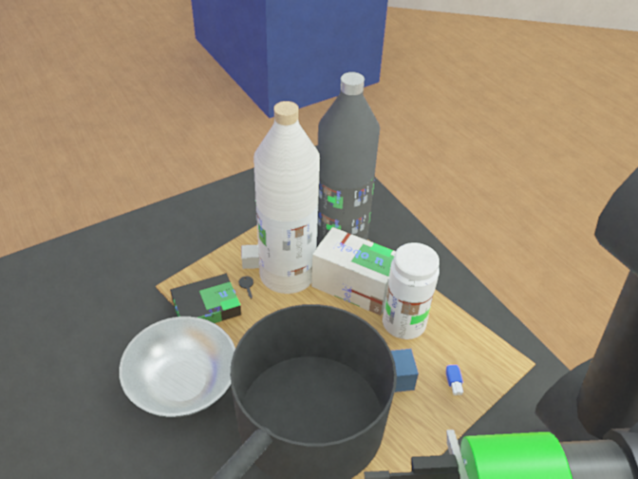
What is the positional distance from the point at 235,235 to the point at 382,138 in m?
1.358

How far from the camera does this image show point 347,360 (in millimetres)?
930

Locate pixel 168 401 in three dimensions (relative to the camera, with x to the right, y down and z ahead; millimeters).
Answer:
(-203, 218, 892)

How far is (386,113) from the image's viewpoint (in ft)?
8.167

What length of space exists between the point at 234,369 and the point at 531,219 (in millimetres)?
1522

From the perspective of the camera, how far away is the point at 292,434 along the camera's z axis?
86.3cm

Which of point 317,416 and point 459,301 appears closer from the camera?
point 317,416

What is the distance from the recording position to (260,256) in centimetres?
100.9

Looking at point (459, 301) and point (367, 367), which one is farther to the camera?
point (459, 301)

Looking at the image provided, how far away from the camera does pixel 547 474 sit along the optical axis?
46.2cm

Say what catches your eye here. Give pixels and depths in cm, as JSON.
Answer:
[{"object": "box", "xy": [352, 270], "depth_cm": 97.1}, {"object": "jar", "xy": [410, 291], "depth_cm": 89.7}, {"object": "pot", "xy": [309, 394], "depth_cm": 90.5}, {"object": "plug", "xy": [455, 379], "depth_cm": 91.8}]

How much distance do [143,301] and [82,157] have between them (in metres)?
1.416

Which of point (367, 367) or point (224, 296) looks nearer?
point (367, 367)

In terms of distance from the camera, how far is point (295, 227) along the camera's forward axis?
93.4 cm

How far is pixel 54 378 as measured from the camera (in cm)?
91.6

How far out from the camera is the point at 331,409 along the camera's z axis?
89.1 cm

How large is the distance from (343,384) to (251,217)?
36.7 cm

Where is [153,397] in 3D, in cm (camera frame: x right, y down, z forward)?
(-22.4, 21.3, 89.2)
